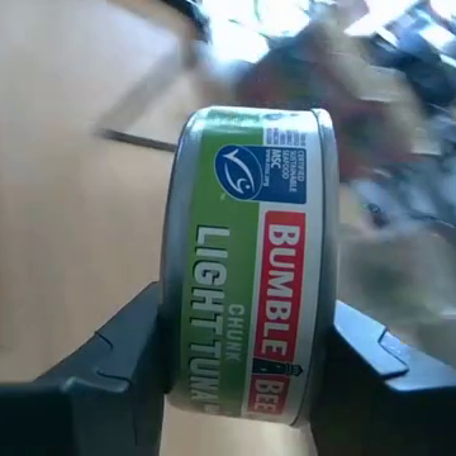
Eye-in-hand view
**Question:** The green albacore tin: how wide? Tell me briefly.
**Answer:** That'd be about 1.3 inches.

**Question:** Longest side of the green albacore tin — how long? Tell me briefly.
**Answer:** Somewhere around 2.6 inches.

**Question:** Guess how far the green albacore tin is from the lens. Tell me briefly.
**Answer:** I'd say 3.0 inches.

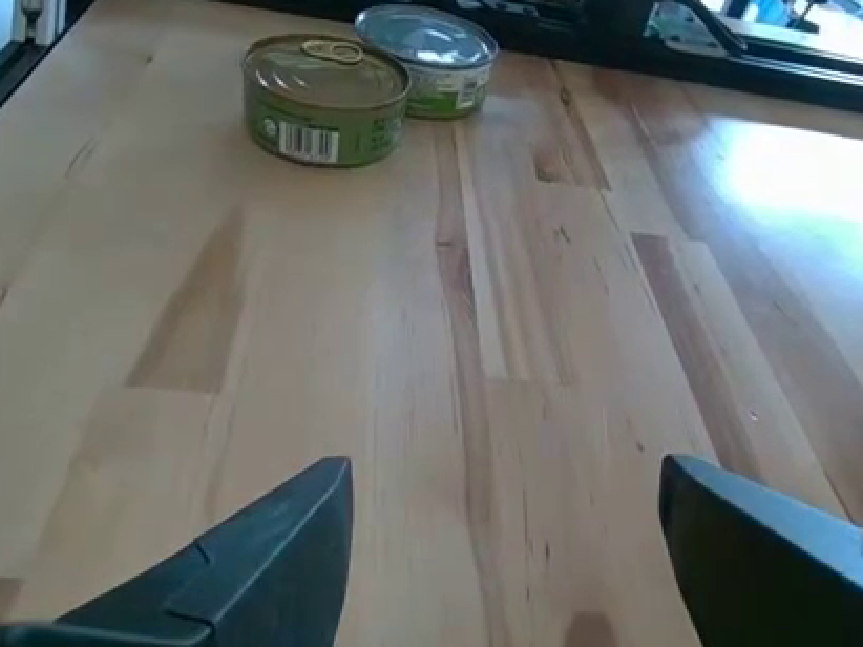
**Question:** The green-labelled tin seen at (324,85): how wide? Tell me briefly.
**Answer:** That'd be about 3.1 inches.

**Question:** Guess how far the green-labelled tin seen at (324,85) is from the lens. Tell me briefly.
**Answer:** I'd say 13.4 inches.

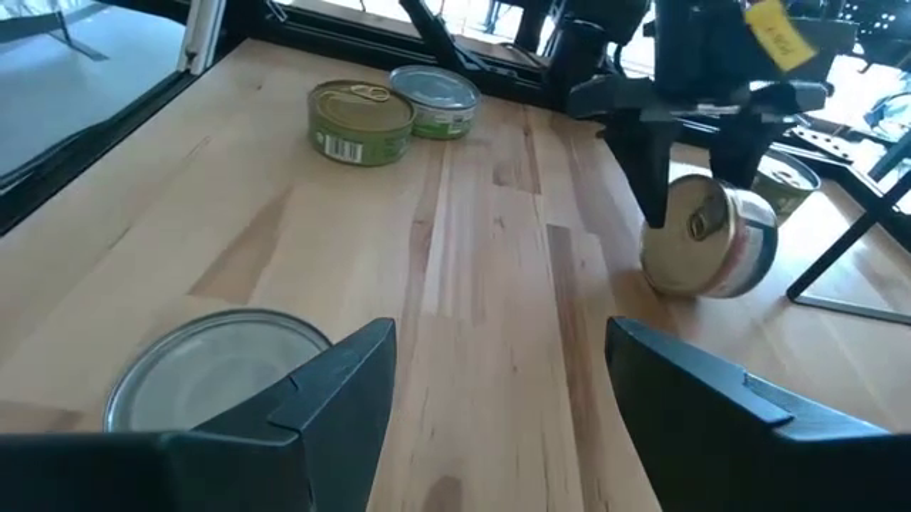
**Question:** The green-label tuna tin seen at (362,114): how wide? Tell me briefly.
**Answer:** That'd be about 3.1 inches.

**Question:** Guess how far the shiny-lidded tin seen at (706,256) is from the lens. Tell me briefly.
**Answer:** I'd say 11.7 inches.

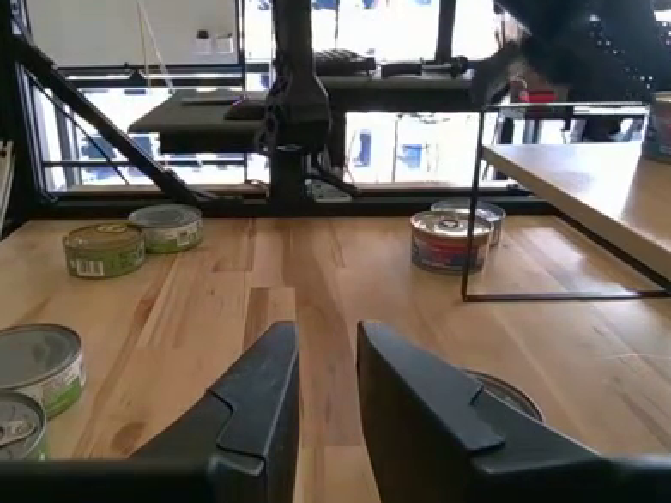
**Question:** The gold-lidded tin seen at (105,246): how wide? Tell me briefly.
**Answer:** That'd be about 3.2 inches.

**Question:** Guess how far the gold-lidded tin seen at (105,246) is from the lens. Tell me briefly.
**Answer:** I'd say 22.8 inches.

